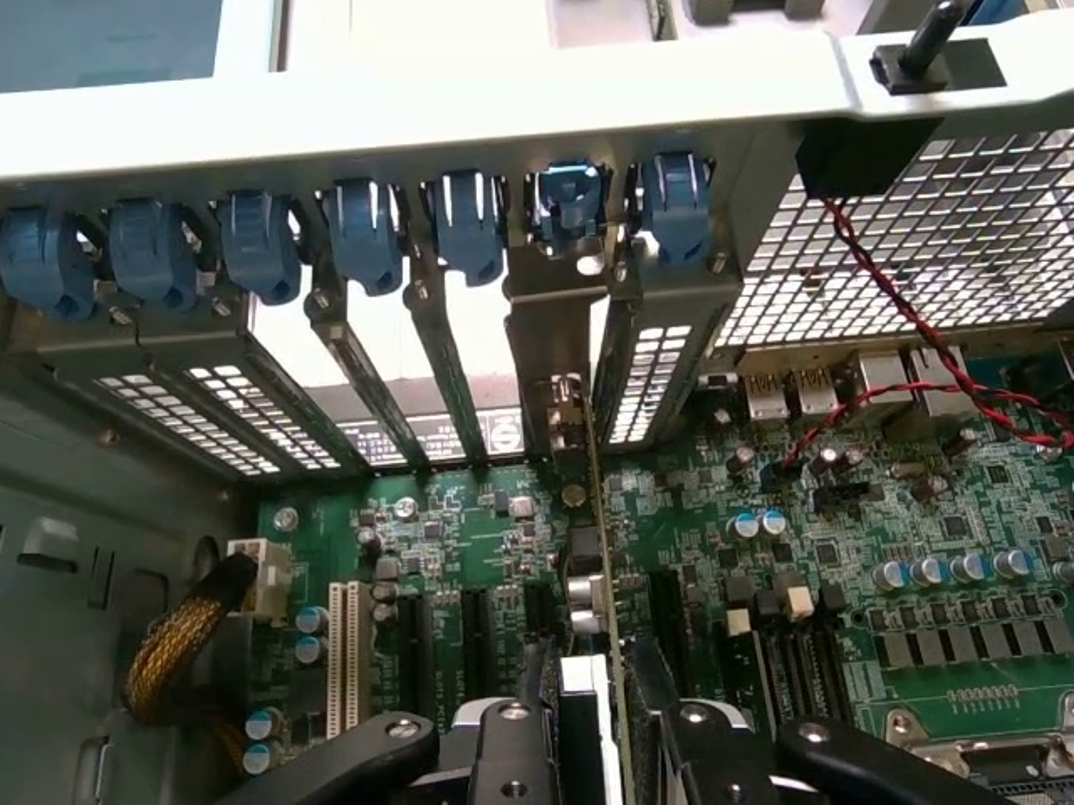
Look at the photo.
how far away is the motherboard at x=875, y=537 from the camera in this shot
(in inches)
Somewhere near 8.8 in.

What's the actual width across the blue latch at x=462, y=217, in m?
About 0.013 m across.

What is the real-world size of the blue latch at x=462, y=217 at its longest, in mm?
Maybe 21 mm.

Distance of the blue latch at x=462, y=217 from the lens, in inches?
Estimated at 4.8 in.

